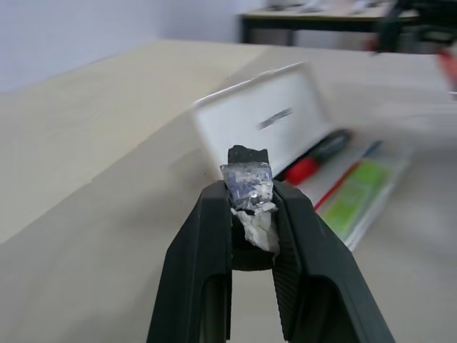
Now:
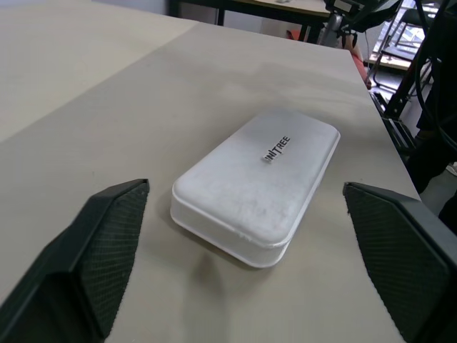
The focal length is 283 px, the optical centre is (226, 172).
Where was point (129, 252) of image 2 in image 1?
on the gripper
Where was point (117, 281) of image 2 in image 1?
on the gripper
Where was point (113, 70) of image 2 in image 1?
[195, 97]
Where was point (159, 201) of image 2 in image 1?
hidden
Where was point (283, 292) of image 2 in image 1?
hidden
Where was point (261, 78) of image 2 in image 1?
[330, 93]
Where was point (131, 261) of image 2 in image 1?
on the gripper
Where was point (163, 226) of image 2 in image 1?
hidden
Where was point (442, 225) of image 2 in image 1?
on the gripper
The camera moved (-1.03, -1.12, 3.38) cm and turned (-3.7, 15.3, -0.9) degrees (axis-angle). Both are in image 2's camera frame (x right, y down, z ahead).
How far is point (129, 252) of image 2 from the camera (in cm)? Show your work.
Match in image 1: it moves with the camera, so can't triangulate
Depth by eye ≈ 8.2 cm
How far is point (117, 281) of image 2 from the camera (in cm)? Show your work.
Match in image 1: it moves with the camera, so can't triangulate
Depth by eye ≈ 7.3 cm
